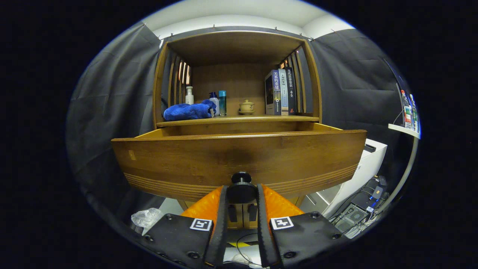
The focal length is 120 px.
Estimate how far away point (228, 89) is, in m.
0.66
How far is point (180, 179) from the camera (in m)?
0.16
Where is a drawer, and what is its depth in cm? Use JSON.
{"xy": [181, 160], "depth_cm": 15.4}
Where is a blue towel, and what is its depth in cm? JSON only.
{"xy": [183, 111], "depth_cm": 37.0}
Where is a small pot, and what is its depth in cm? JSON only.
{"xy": [246, 107], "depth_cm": 60.5}
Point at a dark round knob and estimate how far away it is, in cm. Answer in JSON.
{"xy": [241, 175], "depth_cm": 14.5}
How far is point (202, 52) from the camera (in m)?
0.43
